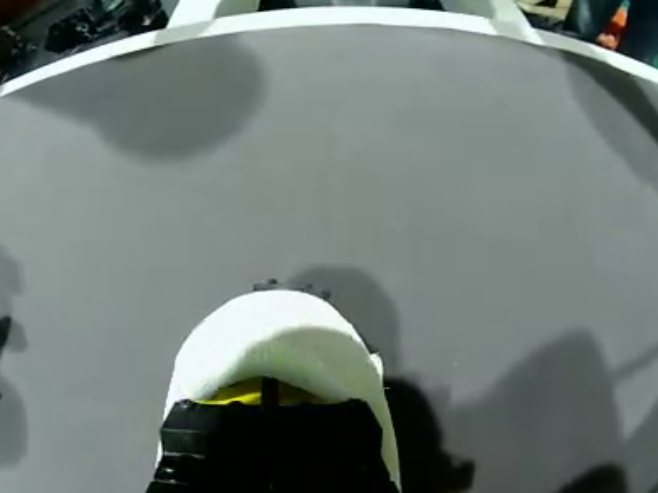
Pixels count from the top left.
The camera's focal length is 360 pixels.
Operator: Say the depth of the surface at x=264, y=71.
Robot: 10.1 inches.
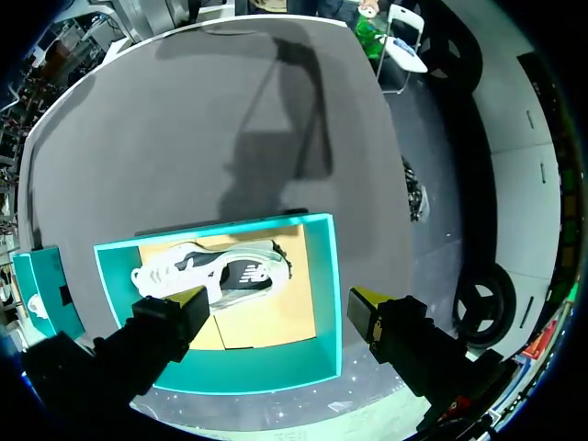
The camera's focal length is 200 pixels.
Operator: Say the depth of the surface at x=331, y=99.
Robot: 15.1 inches.
